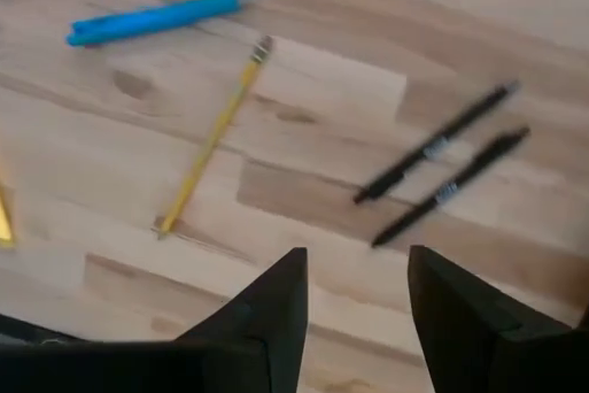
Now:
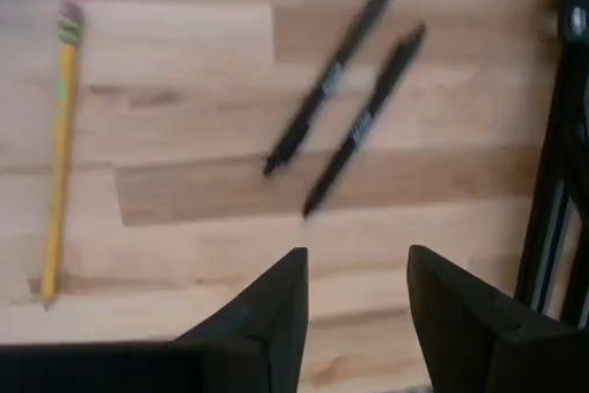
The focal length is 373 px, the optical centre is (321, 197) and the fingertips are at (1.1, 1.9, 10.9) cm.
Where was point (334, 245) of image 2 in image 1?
[387, 280]
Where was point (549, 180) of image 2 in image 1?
out of view
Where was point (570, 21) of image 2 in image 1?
out of view
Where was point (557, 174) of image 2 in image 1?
out of view
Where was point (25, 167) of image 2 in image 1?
[188, 135]
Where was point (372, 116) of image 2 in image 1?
[458, 187]
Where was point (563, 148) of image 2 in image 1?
out of view
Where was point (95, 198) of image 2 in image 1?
[224, 173]
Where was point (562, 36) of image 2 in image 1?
out of view
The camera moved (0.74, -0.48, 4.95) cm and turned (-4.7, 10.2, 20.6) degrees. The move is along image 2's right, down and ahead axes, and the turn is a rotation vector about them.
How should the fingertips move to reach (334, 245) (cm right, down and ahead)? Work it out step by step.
Same point in image 1: (387, 280)
Lens distortion: small
Corrected for the turn = (387, 280) rotated by (4.7, -10.2, -20.6) degrees = (340, 232)
Parallax in y = 232 - 245 = -13 px
Pixels from centre = 232 - 197 = 35 px
Depth = (focal length · move down - pixels from centre · move ahead) / parallax = (373 · (-0.48) - 35 · 4.95) / (-13) = (-179.04 - 173.25) / (-13) = -352.29 / (-13) = 27.1 cm
Right of the camera = (x - centre x) · depth / focal length = (334 - 321) · 27.1 / 373 = 0.9 cm
Down from the camera = (y - centre y) · depth / focal length = (245 - 197) · 27.1 / 373 = 3.5 cm
From the fingertips = (right, down, depth) - fingertips = (0.9, 3.5, 27.1) - (1.1, 1.9, 10.9) = (-0.2, 1.6, 16.2) cm
Between the fingers? no
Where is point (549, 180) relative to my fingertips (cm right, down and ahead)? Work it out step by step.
Same point in image 1: out of view, so can't triangulate
Estimated depth ≈ 28.4 cm
Right of the camera ≈ 17.6 cm
Down from the camera ≈ -1.2 cm
From the fingertips = (right, down, depth) - fingertips = (17.6, -1.2, 28.4) - (1.1, 1.9, 10.9) = (16.5, -3.1, 17.5) cm
Between the fingers? no
